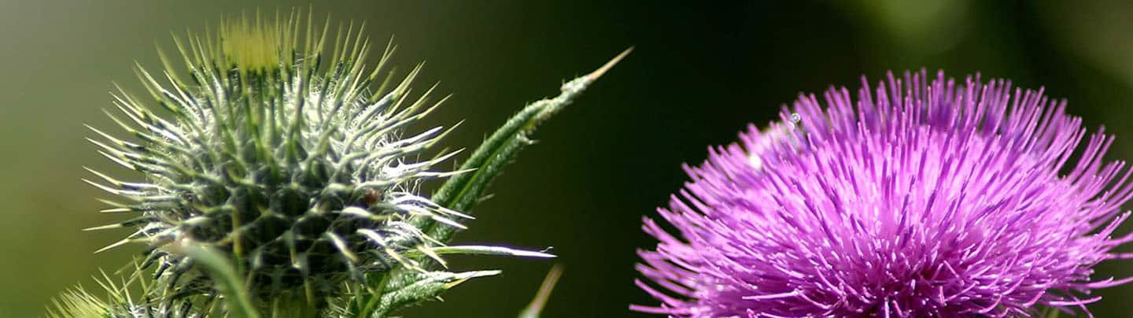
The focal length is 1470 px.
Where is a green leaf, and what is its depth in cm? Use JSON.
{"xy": [503, 152], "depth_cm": 14.3}
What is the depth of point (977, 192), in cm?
14.3
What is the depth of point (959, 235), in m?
0.142
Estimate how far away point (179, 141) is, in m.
0.136
